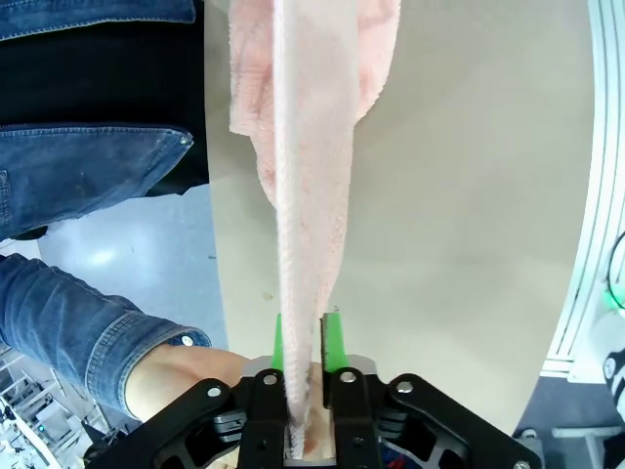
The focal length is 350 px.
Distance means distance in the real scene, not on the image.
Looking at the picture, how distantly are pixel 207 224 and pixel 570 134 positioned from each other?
162.4cm

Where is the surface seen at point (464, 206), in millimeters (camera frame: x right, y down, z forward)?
(209, -46, 456)

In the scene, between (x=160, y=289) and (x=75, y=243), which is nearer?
(x=160, y=289)

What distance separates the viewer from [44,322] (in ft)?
0.831

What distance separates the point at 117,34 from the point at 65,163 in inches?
6.98

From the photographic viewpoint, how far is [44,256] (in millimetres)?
2568

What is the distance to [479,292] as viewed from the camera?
1.586 ft

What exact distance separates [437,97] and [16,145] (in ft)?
1.682

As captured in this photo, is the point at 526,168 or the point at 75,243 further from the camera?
the point at 75,243

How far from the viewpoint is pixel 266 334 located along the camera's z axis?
64.9 centimetres

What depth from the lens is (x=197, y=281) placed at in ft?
6.183

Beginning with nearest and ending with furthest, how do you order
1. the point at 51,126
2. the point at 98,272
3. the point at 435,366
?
1. the point at 51,126
2. the point at 435,366
3. the point at 98,272

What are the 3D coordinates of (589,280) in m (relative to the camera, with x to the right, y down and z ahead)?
(0.534, 0.079, 0.531)

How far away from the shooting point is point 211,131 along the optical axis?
55.7 cm

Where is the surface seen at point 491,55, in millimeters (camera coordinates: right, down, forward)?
(234, -241, 377)

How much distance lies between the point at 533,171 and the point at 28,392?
597.4cm

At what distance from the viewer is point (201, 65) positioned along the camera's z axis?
526 mm

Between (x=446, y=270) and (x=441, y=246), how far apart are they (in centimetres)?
3.7

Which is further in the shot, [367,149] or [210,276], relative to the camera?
[210,276]

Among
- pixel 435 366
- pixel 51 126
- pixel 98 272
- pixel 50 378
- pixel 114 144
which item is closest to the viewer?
pixel 51 126

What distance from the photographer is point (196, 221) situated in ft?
5.769

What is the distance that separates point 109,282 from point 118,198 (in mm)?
2155

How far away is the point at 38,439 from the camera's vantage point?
223.0cm
